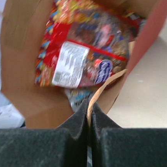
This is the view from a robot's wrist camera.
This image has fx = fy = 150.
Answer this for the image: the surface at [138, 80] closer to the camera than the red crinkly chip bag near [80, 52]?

No

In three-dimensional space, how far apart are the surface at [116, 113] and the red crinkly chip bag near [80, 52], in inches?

~10.2 inches

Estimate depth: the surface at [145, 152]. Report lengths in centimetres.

~3.0 centimetres

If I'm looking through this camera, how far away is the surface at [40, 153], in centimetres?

~3.2 centimetres

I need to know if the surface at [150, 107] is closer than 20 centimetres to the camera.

No

